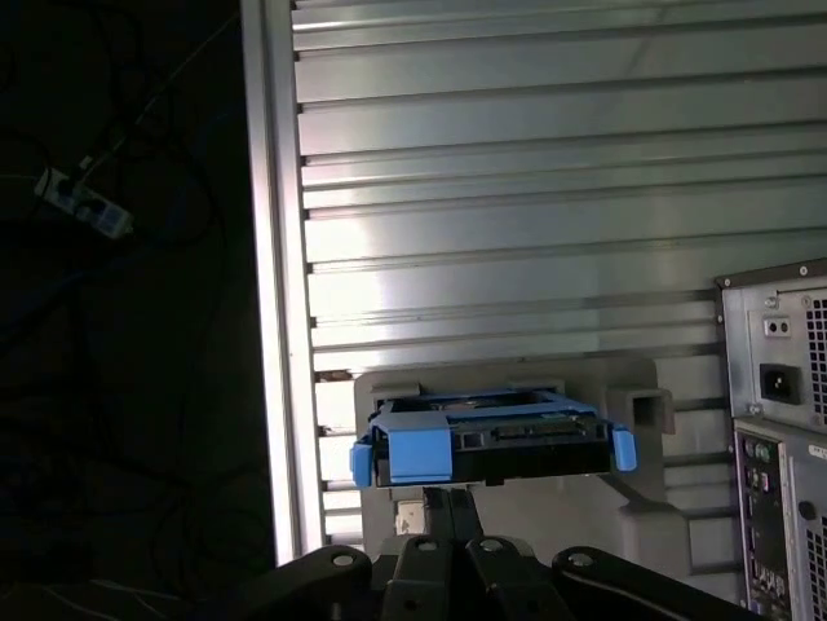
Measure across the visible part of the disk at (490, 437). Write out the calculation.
Physical size ≈ 11.3 cm
Edges: (355, 445), (628, 430)
Size in the image = √((628 − 355)² + (445 − 430)²) = 273 px
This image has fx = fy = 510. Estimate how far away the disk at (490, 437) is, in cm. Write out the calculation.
Depth = focal length × physical size ÷ size in the image = 510 × 11.3 ÷ 273 = 21.1 cm
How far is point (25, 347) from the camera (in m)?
1.189
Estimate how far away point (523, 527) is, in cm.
36.1
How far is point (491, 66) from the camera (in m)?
0.379
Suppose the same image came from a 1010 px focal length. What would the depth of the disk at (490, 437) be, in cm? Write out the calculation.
Depth = focal length × physical size ÷ size in the image = 1010 × 11.3 ÷ 273 = 41.8 cm
